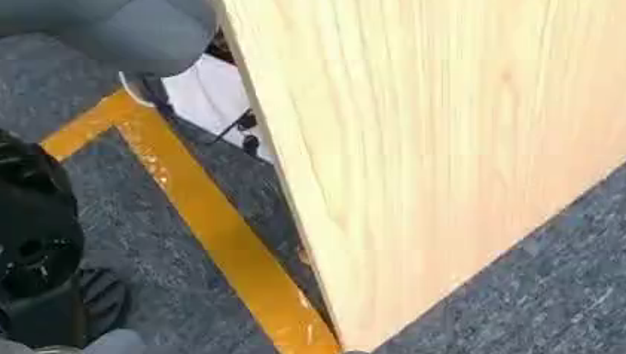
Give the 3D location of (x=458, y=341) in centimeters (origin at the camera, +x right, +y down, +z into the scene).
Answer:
(14.0, 16.2, 65.1)

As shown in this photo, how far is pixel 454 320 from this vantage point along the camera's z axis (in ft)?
2.17

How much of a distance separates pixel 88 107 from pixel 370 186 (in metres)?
0.62

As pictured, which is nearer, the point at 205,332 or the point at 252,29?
the point at 252,29

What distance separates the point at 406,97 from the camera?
0.42m

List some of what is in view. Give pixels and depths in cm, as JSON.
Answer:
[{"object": "wooden panel", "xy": [504, 52], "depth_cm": 46.1}]

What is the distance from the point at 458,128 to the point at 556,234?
0.904 feet

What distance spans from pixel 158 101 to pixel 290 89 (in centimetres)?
60.6

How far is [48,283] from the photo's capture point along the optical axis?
37.1 cm

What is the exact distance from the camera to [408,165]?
0.47 m

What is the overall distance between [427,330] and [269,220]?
0.757ft

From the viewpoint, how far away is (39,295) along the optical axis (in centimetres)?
37.1

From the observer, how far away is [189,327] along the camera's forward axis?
2.353 feet

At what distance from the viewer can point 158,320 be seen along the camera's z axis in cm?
72.6

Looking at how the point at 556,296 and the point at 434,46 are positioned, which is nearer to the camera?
the point at 434,46

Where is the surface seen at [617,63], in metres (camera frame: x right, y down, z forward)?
(0.249, -0.094, 0.581)

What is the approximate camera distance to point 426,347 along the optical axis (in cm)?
65.2
